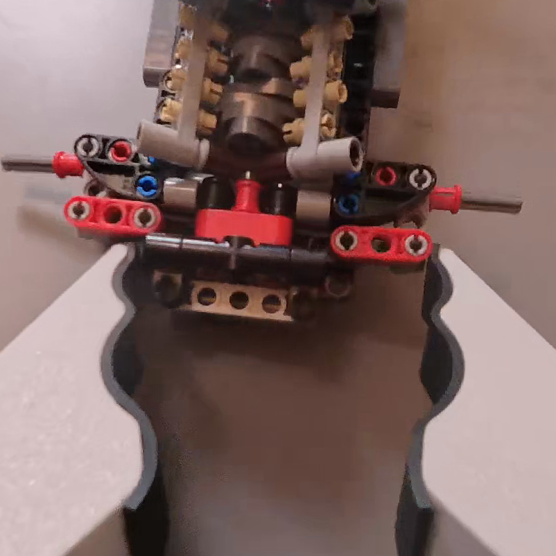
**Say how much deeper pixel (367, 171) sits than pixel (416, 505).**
About 6.8 cm.

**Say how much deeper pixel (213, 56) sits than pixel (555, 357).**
About 3.7 cm.

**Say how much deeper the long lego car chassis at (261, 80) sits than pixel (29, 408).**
About 4.6 cm.

